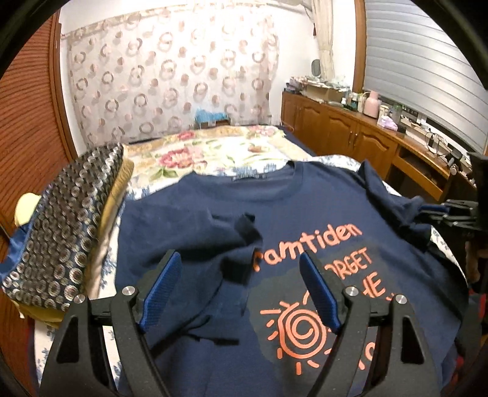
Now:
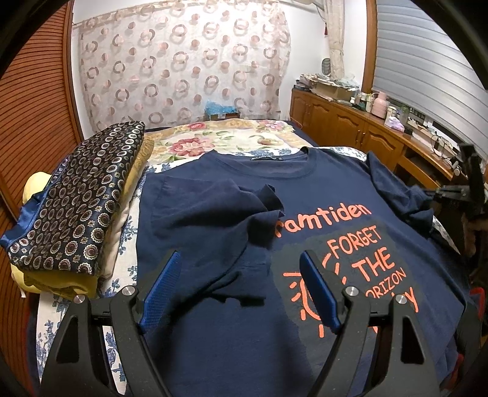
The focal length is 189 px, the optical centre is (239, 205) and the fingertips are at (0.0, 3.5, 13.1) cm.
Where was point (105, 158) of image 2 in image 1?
[82, 188]
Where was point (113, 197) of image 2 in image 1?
[89, 234]
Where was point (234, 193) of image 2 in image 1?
[207, 227]
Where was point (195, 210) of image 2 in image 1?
[168, 246]
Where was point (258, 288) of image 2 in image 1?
[232, 329]
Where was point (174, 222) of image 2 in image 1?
[149, 259]
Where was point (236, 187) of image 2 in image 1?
[211, 219]
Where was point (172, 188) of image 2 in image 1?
[150, 217]
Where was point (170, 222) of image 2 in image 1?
[145, 259]
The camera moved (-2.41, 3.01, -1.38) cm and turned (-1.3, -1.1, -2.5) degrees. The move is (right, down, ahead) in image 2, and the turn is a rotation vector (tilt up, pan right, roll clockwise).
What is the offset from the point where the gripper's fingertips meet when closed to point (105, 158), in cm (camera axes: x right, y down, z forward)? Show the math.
In image 1: (82, 188)
Lens distortion: too large to triangulate
Depth by eye ≈ 21.9 cm
Right of the camera ≈ -19.6 cm
Down from the camera ≈ -6.9 cm
Offset = (right, down, depth) − fingertips = (-19.6, -6.9, 21.9) − (0.0, 3.5, 13.1) = (-19.6, -10.4, 8.8) cm
Between the fingers? no
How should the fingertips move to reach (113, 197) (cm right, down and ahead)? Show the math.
In image 1: (89, 234)
Lens distortion: too large to triangulate
Depth by eye ≈ 17.6 cm
Right of the camera ≈ -13.9 cm
Down from the camera ≈ -0.9 cm
Offset = (right, down, depth) − fingertips = (-13.9, -0.9, 17.6) − (0.0, 3.5, 13.1) = (-13.9, -4.4, 4.5) cm
Between the fingers? no
